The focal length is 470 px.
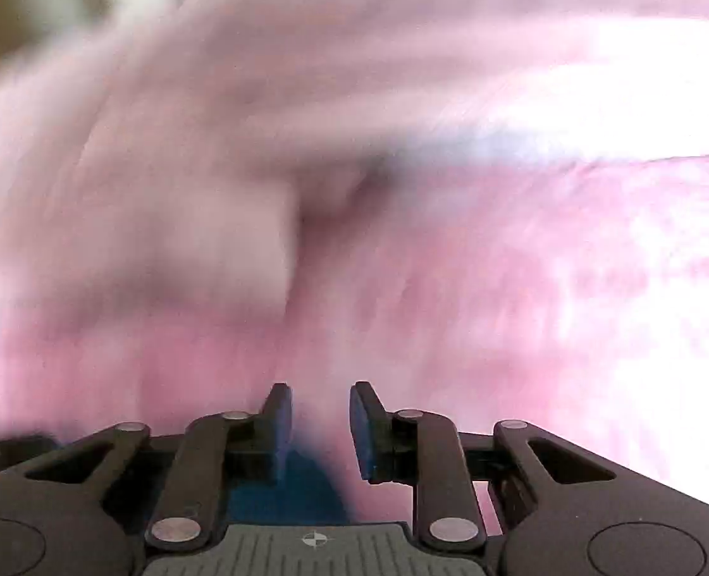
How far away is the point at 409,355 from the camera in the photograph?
0.190 m

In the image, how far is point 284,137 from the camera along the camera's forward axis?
0.244m

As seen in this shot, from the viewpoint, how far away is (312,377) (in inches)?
7.58

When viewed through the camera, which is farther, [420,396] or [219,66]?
[219,66]

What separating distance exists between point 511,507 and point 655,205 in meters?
0.218

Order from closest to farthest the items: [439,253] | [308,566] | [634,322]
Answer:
1. [308,566]
2. [634,322]
3. [439,253]

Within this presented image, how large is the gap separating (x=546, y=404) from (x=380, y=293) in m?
0.091

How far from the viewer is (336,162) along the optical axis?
0.251 metres

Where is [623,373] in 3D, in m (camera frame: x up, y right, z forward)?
(-0.033, 0.106, 0.162)

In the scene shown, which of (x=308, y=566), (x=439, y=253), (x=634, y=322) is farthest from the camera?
(x=439, y=253)

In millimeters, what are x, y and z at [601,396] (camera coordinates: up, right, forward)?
(-41, 94, 158)

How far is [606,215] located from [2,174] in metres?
0.399

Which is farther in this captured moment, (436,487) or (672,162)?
(672,162)

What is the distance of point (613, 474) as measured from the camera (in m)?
0.068

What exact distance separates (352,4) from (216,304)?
0.595 feet

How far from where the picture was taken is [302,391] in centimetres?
18.9

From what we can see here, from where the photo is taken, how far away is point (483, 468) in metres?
0.088

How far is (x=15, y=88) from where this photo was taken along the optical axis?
28.2 centimetres

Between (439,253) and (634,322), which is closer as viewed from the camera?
(634,322)

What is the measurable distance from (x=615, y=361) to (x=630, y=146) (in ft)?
0.523

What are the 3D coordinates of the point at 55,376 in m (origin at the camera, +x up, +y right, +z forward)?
(-0.050, -0.165, 0.222)

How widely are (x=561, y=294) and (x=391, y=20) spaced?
171 millimetres

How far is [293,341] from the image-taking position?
20.7 cm
